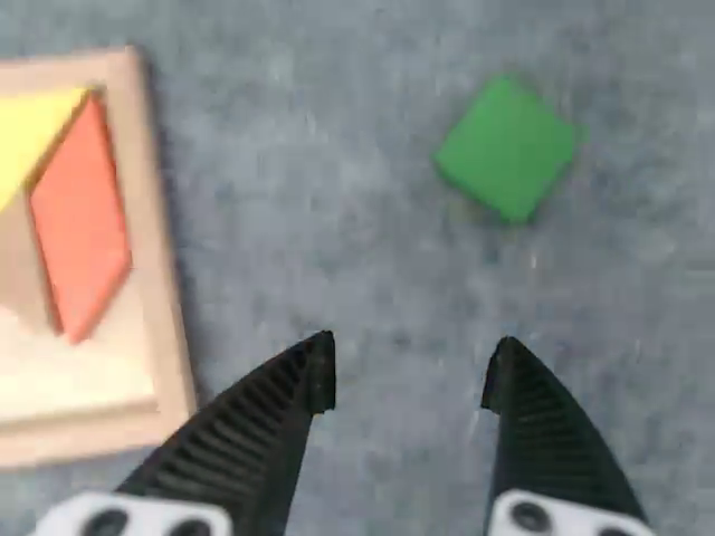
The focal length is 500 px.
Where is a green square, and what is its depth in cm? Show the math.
Pixel: (509, 145)
Edges: (473, 197), (544, 101)
Span in the image = √((544 − 473)² + (197 − 101)²) = 119 px
True span ≈ 3.8 cm
Depth = focal length × true span / span in the image = 500 × 3.8 / 119 = 16.0 cm
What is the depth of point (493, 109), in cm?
16.0
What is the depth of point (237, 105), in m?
0.165
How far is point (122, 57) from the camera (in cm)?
15.4
